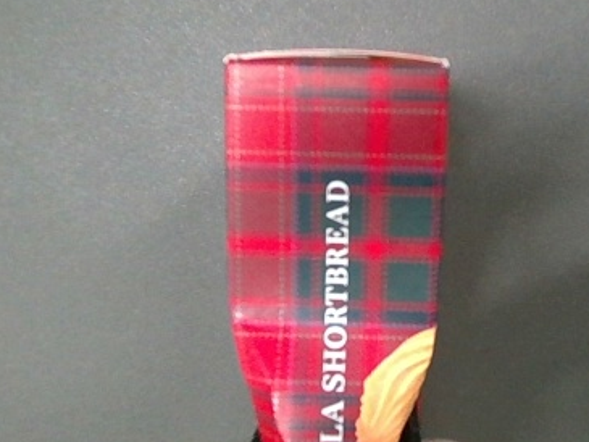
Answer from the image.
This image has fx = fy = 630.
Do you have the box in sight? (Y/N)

Y

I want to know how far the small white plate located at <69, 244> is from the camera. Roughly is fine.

I can't find the small white plate in this picture.

